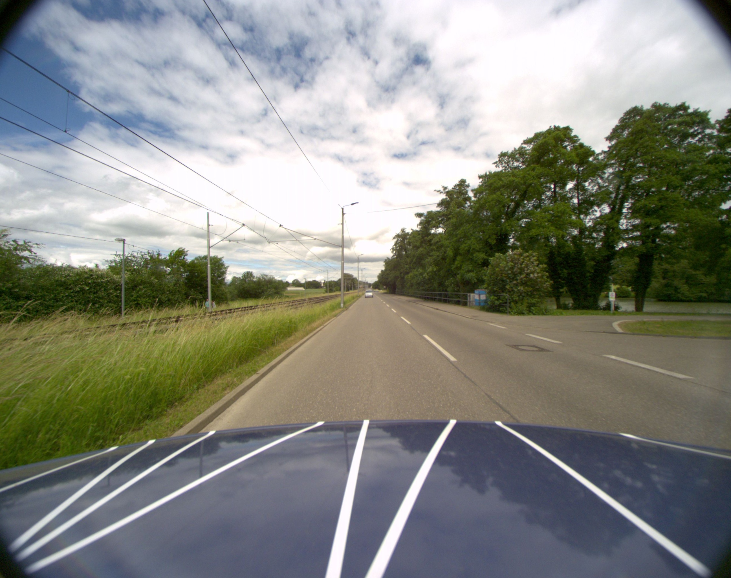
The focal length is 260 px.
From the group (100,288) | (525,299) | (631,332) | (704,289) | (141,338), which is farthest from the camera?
(704,289)

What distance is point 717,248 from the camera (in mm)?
24828

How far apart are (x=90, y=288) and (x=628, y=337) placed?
31.3m

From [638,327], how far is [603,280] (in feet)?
57.6

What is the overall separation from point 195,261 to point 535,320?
3485 centimetres

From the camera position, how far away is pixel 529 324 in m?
12.1

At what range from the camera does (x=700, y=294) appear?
2441 inches

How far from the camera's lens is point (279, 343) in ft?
24.9

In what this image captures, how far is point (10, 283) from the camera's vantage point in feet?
49.0

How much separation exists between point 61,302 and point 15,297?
7.54ft

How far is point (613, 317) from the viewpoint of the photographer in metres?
14.4

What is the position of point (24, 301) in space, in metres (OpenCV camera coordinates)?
(-20.67, 0.59, 15.49)

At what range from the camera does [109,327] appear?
1398cm

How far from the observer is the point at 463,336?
8808 millimetres

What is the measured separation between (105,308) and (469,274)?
95.4ft

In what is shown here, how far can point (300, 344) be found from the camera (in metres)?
7.86

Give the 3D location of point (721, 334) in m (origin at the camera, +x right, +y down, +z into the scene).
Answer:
(12.67, 1.54, 9.17)

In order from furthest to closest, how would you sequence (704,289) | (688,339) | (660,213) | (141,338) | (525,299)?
1. (704,289)
2. (660,213)
3. (525,299)
4. (688,339)
5. (141,338)

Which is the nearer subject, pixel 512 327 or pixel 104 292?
pixel 512 327

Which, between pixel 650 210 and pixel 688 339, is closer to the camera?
pixel 688 339

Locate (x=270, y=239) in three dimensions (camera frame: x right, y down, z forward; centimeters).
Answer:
(-832, -453, 2211)

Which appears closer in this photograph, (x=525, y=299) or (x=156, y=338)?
(x=156, y=338)

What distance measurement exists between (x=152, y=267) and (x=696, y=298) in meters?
109
